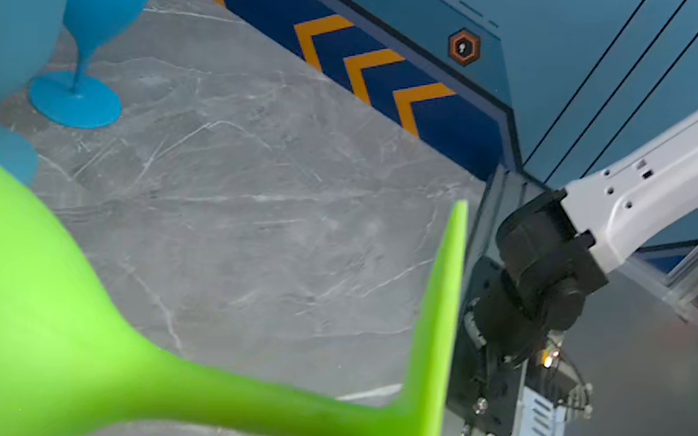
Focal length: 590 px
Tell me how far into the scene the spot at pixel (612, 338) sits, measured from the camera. about 66.2 centimeters
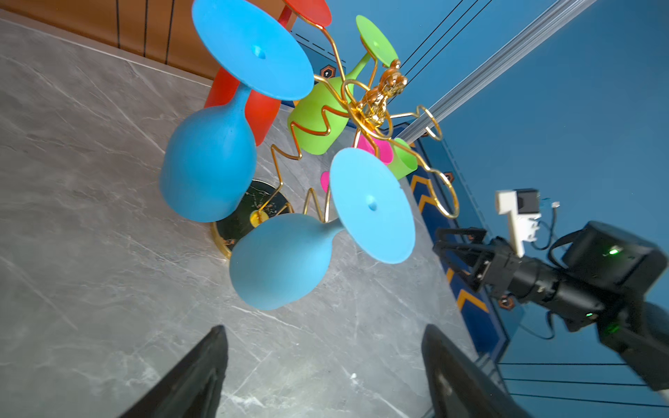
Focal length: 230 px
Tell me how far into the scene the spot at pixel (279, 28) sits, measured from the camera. about 16.6 centimeters
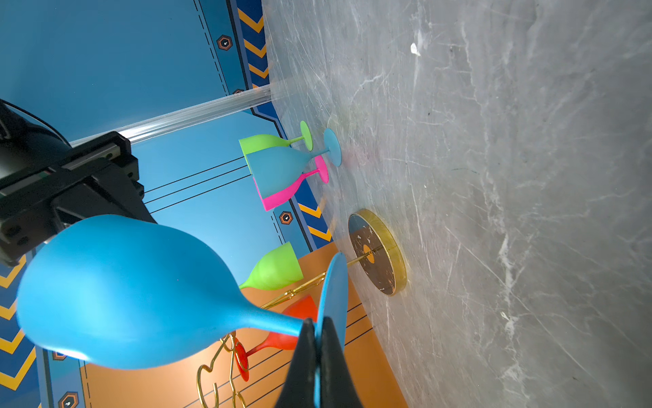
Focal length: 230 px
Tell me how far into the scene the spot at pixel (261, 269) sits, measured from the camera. about 46.7 centimeters
